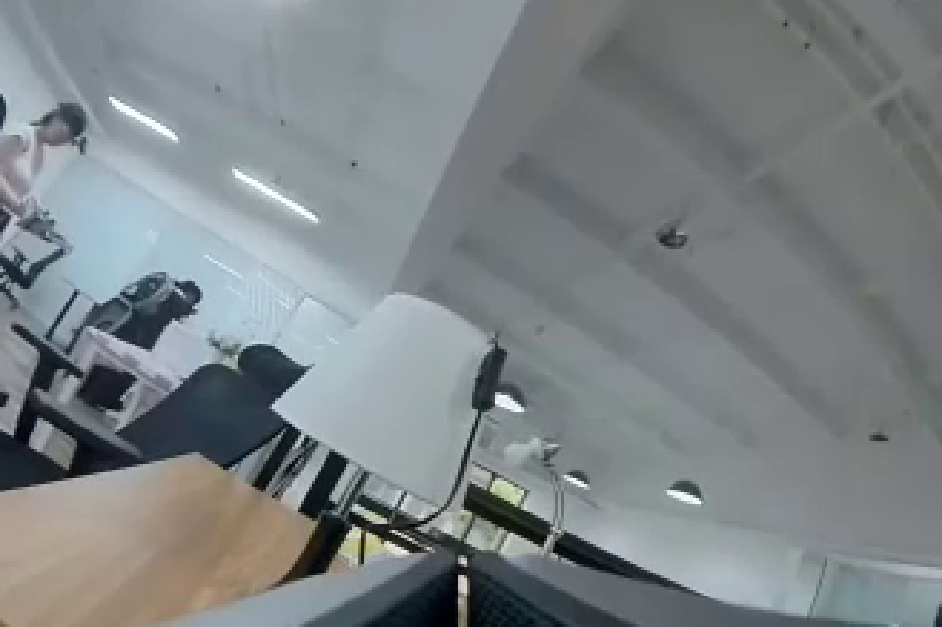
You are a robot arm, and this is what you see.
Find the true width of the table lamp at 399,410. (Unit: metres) about 0.161 metres
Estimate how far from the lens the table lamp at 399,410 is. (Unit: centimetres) about 36.9 centimetres
